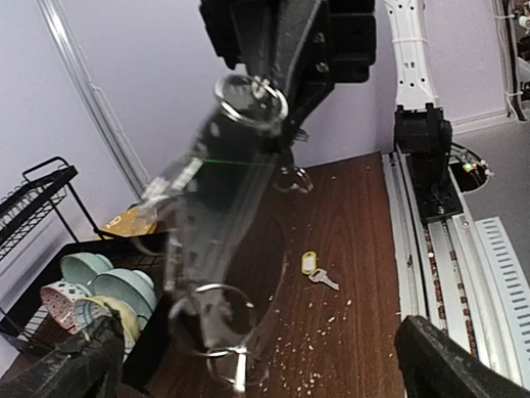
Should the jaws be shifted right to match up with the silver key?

yes

